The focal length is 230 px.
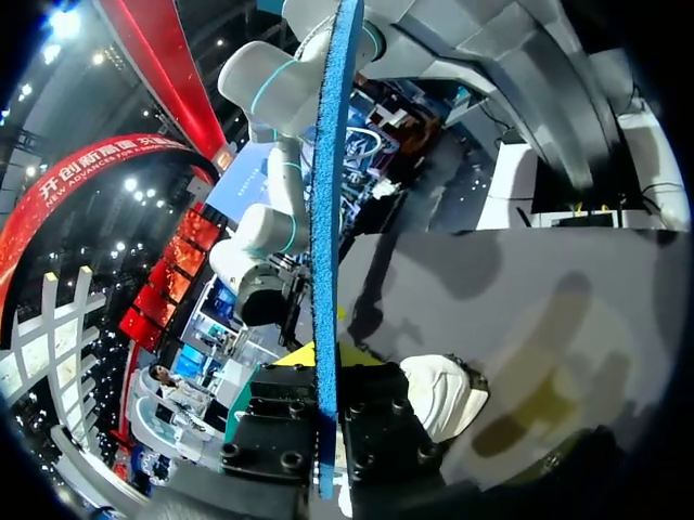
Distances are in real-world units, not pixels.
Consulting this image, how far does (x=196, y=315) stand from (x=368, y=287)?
22.015 ft

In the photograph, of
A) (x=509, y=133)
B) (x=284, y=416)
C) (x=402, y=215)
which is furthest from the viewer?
(x=402, y=215)

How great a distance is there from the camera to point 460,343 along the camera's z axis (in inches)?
11.84

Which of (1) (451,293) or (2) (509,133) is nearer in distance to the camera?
(1) (451,293)

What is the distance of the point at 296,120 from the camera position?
0.30 metres

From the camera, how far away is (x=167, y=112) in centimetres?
307.2

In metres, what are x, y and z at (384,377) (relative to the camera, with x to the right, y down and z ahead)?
(0.019, 0.049, 0.083)

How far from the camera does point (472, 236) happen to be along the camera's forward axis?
1.329 feet

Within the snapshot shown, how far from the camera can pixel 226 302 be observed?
5963 millimetres

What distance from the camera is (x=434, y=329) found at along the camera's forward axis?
0.37 meters

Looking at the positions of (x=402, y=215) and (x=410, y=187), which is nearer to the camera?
(x=402, y=215)

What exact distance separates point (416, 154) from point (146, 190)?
6068mm

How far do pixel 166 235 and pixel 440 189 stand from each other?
7.15 m

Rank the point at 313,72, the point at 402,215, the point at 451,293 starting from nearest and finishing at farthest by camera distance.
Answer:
the point at 313,72, the point at 451,293, the point at 402,215

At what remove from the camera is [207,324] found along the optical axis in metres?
5.72

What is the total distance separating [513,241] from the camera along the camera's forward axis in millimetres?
303

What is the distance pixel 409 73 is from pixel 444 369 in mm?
546

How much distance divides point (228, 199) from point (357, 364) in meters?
2.29

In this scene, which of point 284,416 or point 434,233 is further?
point 434,233

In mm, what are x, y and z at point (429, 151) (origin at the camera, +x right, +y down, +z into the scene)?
(1315, -1531, 2841)

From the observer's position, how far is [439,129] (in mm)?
2764

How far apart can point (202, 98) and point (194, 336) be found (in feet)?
20.71

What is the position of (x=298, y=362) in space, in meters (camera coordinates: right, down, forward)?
(-0.018, 0.048, 0.097)
